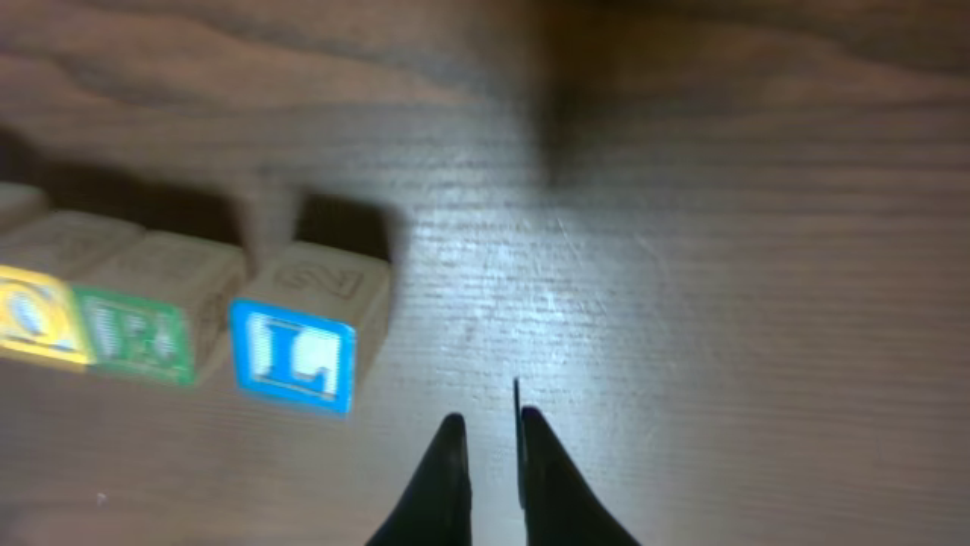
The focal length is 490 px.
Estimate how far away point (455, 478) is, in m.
0.068
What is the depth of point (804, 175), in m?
0.110
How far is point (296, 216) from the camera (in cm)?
13.5
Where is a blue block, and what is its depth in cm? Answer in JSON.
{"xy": [291, 346], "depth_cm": 11.9}
